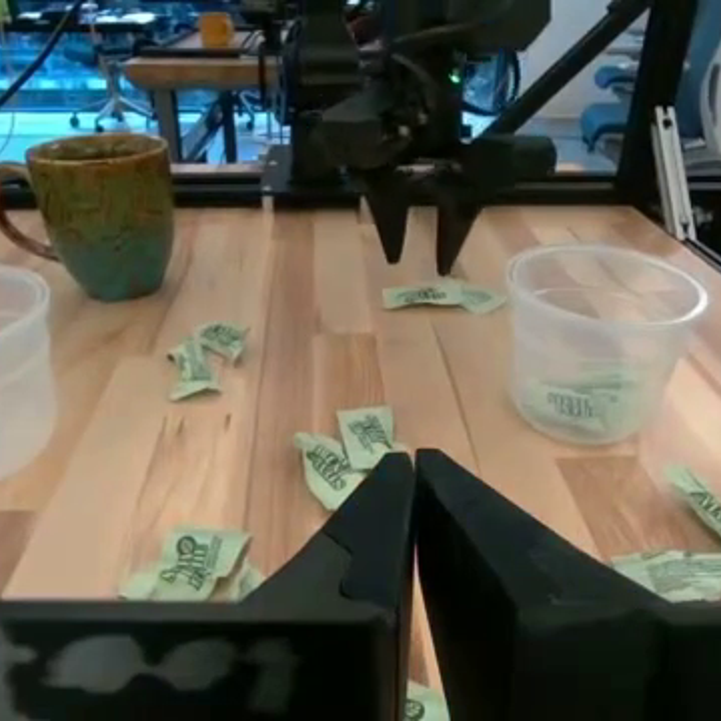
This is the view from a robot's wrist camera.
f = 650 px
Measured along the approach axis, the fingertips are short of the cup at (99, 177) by 15.5 inches.
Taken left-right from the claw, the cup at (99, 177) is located 7.9 inches to the left.
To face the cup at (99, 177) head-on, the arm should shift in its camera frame up.
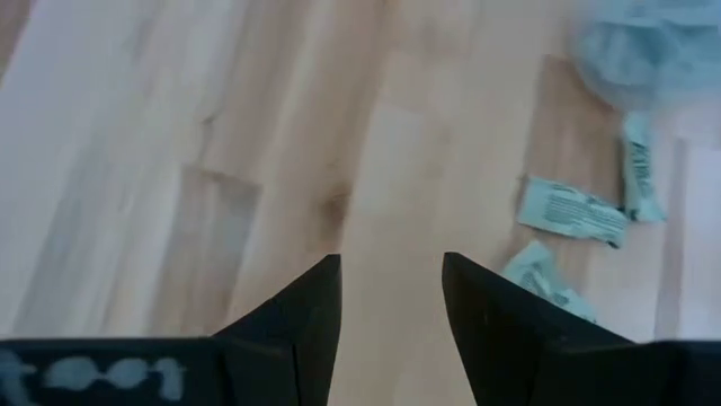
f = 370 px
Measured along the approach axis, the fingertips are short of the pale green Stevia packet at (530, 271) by 3.1 inches.
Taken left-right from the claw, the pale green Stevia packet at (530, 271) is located 3.2 inches to the right.
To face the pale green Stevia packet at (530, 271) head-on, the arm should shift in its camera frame down.
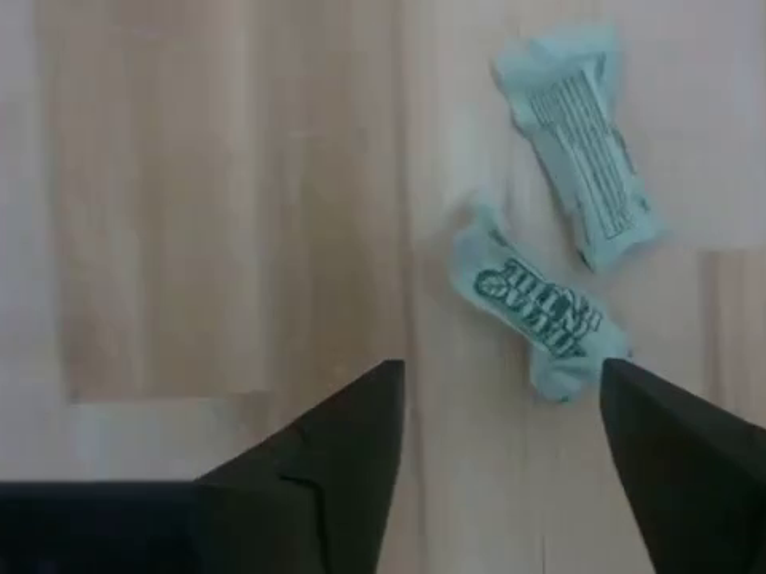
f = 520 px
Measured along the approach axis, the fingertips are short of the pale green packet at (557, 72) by 1.9 inches.
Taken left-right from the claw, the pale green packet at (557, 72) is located 0.6 inches to the right.
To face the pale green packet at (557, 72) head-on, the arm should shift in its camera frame up.
